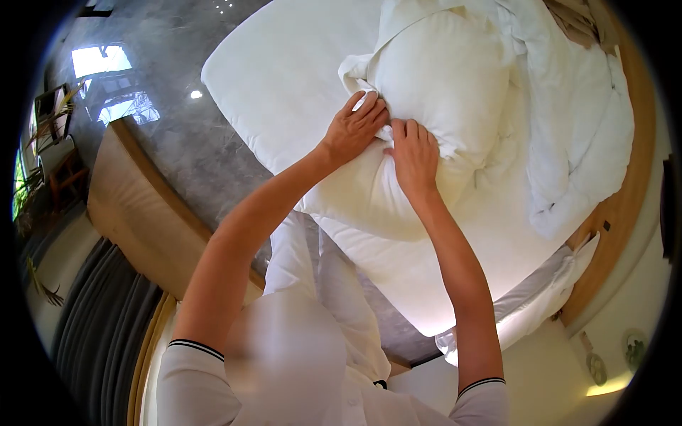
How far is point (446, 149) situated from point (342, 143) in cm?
20.3

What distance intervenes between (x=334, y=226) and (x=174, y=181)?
1144 mm

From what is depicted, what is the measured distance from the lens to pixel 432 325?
3.708 ft

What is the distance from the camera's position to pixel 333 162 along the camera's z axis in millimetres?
411

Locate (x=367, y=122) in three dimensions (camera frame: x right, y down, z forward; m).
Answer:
(0.040, -0.168, 0.397)

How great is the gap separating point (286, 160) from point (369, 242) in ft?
1.172

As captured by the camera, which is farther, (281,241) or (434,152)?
(281,241)

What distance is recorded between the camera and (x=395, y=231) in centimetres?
55.2

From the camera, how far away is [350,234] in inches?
25.86

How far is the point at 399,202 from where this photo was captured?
46.9 centimetres

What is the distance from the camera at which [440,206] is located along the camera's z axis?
371 millimetres

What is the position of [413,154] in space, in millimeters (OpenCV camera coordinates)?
(122, -100, 375)

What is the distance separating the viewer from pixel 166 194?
3.337 ft

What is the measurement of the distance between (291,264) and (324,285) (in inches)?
7.25

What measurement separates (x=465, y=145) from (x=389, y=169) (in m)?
0.175

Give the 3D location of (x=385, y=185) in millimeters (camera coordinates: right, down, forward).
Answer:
(84, -52, 460)

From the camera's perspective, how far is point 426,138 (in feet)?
1.258

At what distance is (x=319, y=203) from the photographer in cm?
47.3

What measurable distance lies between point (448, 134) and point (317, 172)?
10.10 inches
